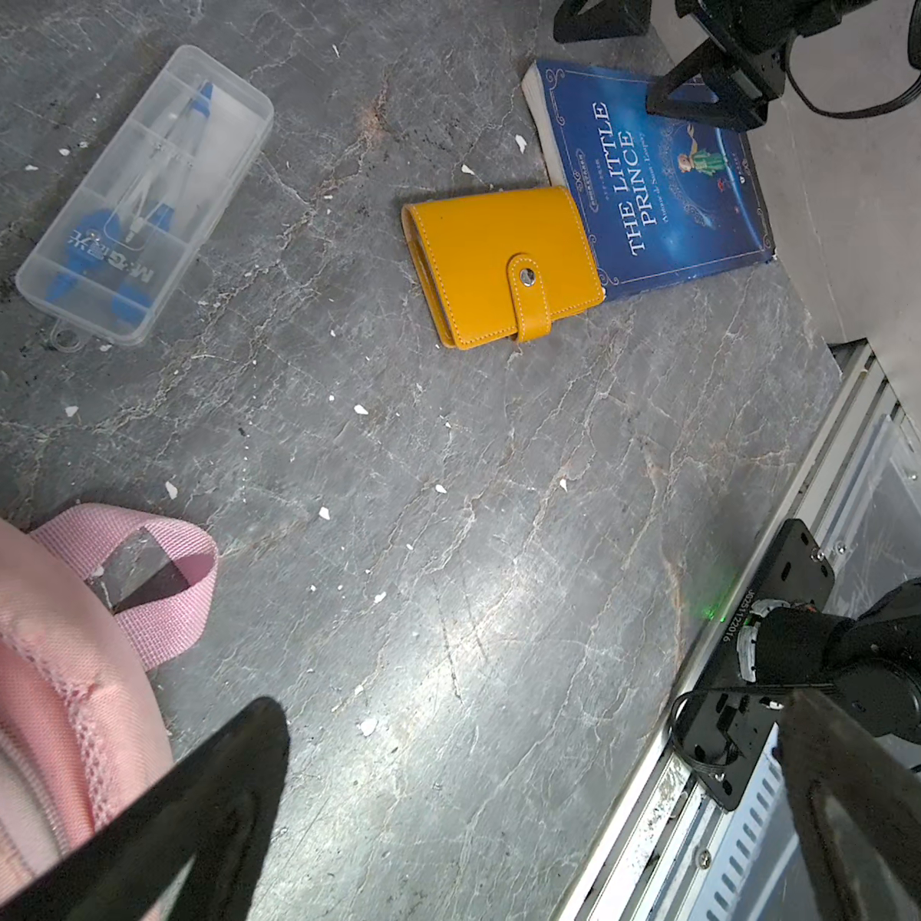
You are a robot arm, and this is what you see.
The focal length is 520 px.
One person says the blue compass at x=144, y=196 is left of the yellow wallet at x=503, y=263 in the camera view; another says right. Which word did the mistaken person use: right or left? right
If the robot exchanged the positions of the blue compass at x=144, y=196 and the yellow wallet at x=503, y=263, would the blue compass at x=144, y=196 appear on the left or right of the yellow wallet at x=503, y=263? right
